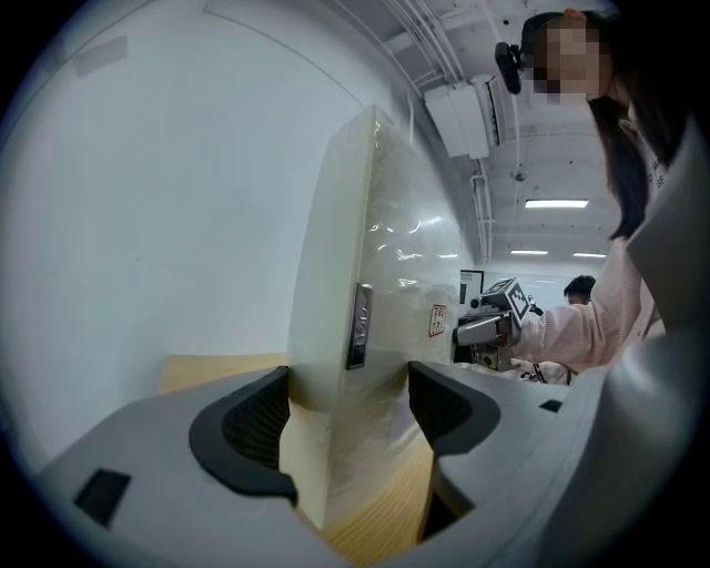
The camera is separated from the spot at (251, 266) by 47.0 cm.
In this image, the depth of the spot at (245, 171) is roughly 40.7 cm.
The camera sees the spot at (495, 172) at a depth of 212.6 cm.
The spot at (449, 151) is at a depth of 144.2 cm.
